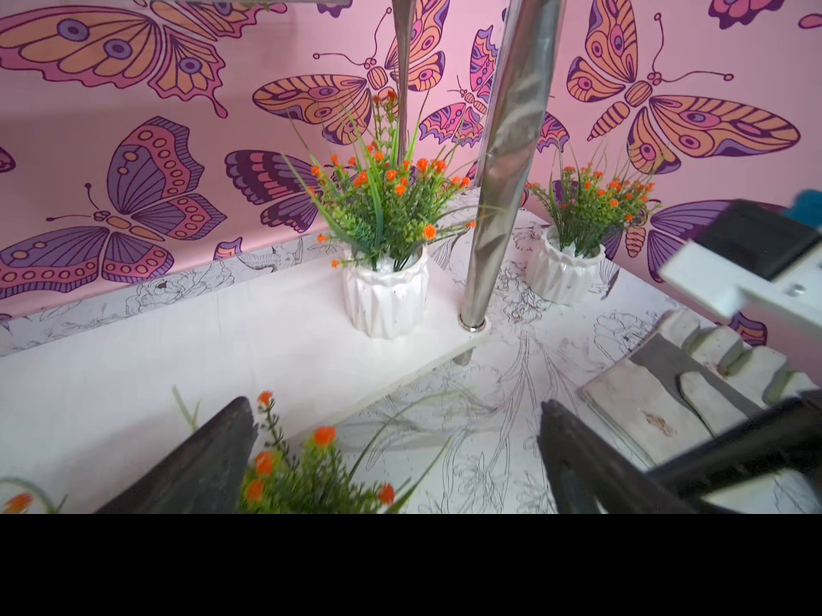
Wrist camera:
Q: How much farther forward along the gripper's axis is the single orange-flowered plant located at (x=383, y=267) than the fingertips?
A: It's 170 mm.
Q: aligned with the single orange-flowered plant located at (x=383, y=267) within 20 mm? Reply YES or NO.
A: NO
